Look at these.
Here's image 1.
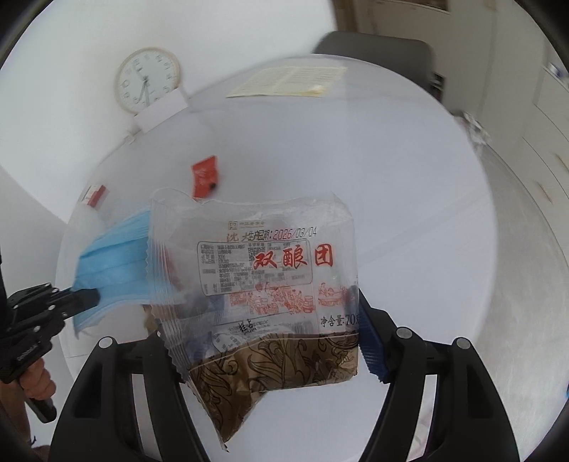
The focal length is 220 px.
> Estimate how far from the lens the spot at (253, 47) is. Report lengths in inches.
about 23 inches
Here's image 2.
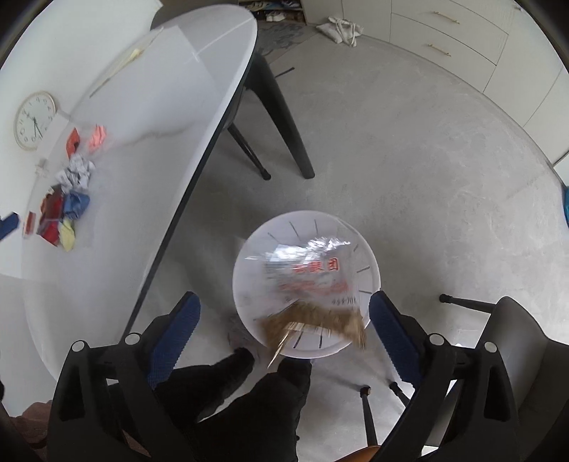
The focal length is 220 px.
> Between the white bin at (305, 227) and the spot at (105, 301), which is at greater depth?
the white bin at (305, 227)
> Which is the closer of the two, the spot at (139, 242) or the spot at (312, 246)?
the spot at (139, 242)
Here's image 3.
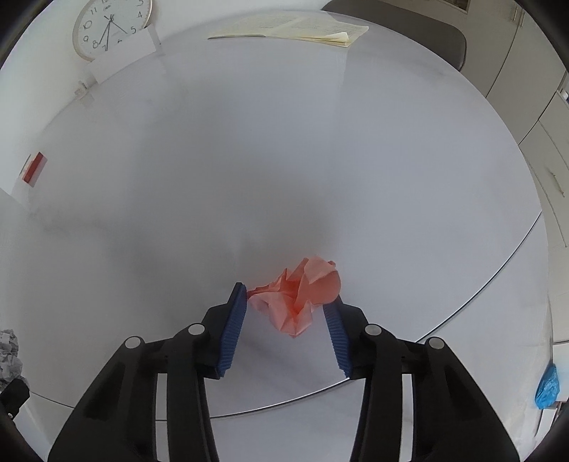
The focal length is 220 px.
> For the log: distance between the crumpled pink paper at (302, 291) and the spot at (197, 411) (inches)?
about 3 inches
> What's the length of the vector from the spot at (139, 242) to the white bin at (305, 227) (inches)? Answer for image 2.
about 12 inches
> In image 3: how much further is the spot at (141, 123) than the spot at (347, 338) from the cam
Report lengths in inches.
about 5 inches
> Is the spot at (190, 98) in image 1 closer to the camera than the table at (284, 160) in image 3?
no
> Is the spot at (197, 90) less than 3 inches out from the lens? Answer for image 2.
no
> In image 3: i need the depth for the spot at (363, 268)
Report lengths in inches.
about 5 inches
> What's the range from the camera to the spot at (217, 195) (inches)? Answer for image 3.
about 6 inches
